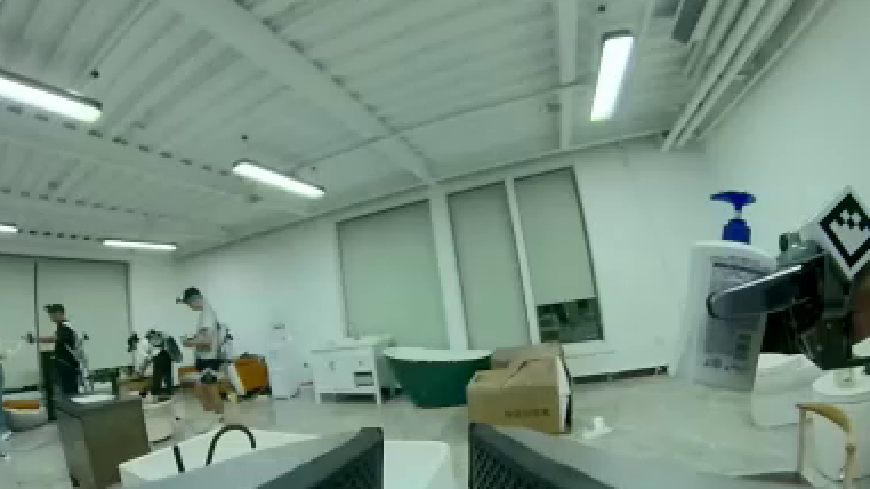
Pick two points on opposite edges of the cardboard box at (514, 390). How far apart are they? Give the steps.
True size ≈ 82.3 cm
Endpoints: (466, 390), (572, 390)
Apparent size = 572 - 466 = 106 px
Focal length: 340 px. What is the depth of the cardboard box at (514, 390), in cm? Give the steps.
Depth = focal length × true size / apparent size = 340 × 82.3 / 106 = 264.0 cm
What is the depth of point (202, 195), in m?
4.01
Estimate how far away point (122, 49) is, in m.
1.53
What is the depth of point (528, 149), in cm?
387.8
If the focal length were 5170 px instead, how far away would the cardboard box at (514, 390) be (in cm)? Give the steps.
Depth = focal length × true size / apparent size = 5170 × 82.3 / 106 = 4014.1 cm
